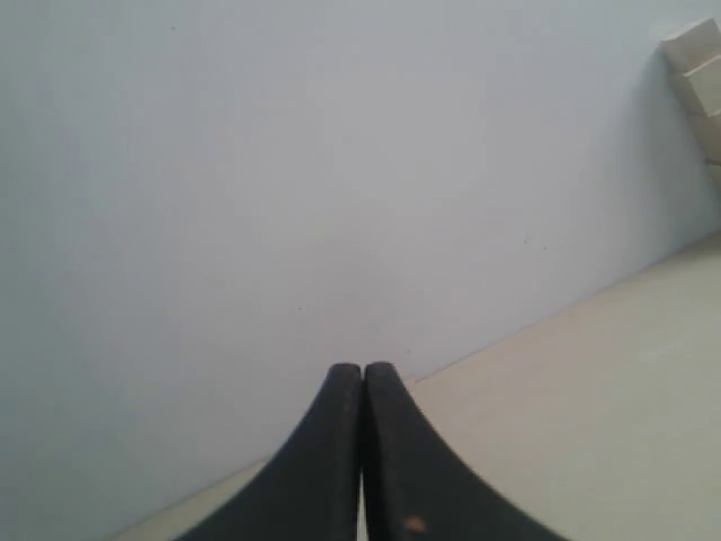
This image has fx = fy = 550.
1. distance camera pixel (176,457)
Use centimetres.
71.5 centimetres, roughly.
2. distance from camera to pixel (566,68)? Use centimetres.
Roughly 56.1 centimetres.
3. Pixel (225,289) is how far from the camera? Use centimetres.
Approximately 64.5 centimetres.
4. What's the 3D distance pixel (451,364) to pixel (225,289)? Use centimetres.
Just about 28.3 centimetres.
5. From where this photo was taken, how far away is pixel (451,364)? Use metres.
It's 0.672 metres away.
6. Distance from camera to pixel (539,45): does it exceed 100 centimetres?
no
